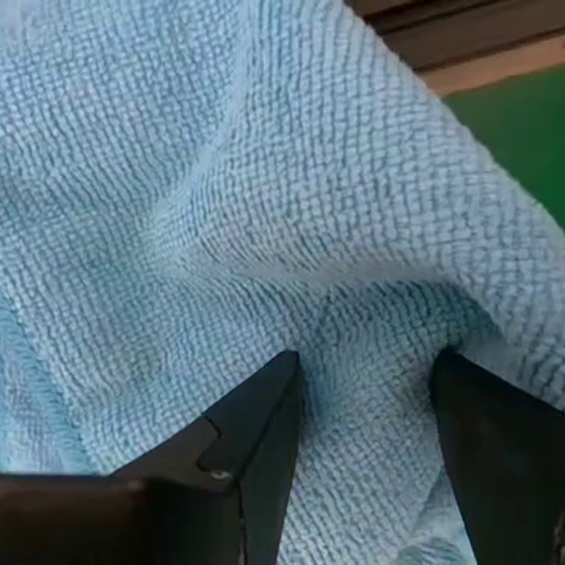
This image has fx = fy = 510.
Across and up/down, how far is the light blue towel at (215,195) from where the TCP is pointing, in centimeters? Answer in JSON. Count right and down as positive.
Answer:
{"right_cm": -2.6, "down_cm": -4.0}
